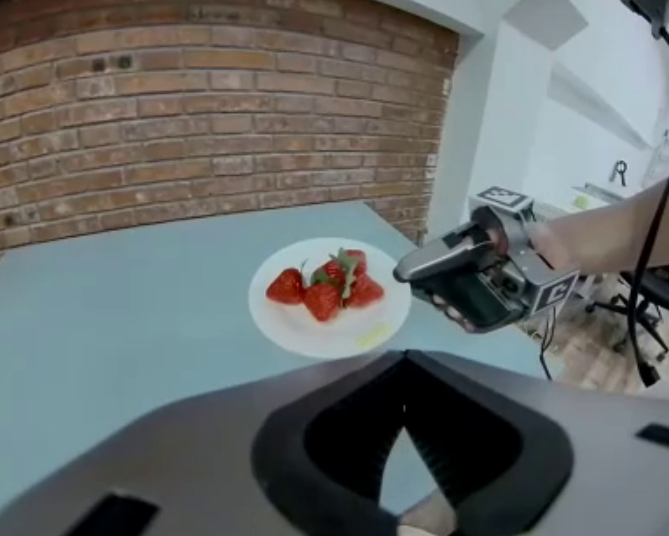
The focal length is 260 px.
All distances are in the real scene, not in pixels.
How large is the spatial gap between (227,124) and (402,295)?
0.678 metres

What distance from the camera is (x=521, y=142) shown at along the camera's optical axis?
806 millimetres

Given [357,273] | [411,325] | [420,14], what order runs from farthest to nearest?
[420,14] → [411,325] → [357,273]

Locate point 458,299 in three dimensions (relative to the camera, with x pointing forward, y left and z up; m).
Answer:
(0.250, -0.124, -0.035)

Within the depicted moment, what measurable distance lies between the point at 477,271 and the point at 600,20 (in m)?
2.090

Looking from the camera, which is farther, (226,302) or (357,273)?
(226,302)

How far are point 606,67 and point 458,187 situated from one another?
171.6 centimetres

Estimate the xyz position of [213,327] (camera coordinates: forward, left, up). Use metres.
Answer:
(0.445, 0.202, -0.101)

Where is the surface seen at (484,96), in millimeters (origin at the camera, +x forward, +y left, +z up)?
(666, -482, 574)

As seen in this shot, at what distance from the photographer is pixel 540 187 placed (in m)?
1.325

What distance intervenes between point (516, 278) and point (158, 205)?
0.849 metres

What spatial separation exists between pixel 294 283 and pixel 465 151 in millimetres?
879

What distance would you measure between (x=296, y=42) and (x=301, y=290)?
70.5 centimetres

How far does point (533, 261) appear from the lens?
20.6 cm

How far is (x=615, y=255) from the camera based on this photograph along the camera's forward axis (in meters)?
0.185

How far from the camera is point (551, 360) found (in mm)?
348

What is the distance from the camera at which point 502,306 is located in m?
0.231

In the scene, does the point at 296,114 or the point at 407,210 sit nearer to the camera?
the point at 296,114

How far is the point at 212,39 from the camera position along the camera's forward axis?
508mm

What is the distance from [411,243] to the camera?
67.7 cm

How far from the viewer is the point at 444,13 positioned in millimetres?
503

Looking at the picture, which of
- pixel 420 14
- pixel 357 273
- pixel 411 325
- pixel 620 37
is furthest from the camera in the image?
pixel 620 37

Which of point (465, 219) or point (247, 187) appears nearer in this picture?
point (247, 187)
